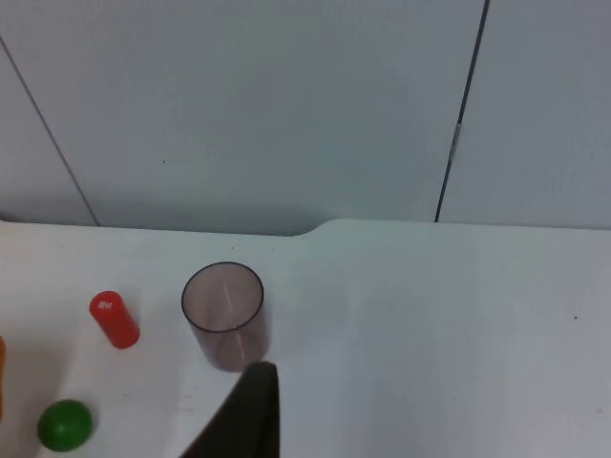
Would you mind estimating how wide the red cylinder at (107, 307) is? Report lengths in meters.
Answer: ~0.028m
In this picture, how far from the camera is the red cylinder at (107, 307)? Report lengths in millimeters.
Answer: ~533mm
